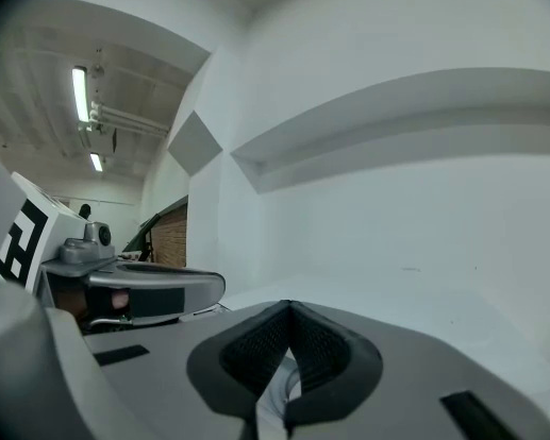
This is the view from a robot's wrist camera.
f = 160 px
I'm trying to figure out if pixel x=194, y=84 or pixel x=273, y=86 is closer to the camera. Which?
=> Going with pixel x=273, y=86.
Camera-wise, pixel x=411, y=186 or pixel x=215, y=257, which is closer?
=> Pixel x=411, y=186 is closer to the camera.
how about pixel x=247, y=248, is it farther than 300 millimeters from the camera
True or false?
=> true
